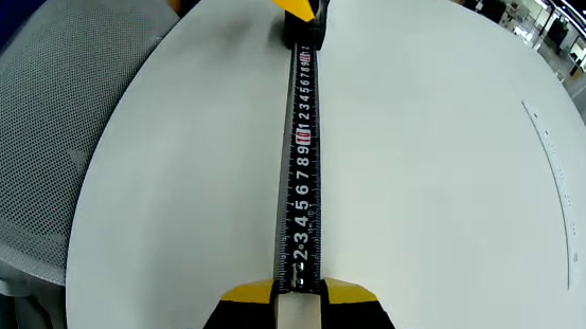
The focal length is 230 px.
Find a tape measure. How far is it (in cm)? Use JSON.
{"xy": [299, 269], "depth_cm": 11.1}
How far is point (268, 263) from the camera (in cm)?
13.3
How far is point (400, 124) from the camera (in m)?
0.18
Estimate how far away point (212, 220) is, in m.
0.14
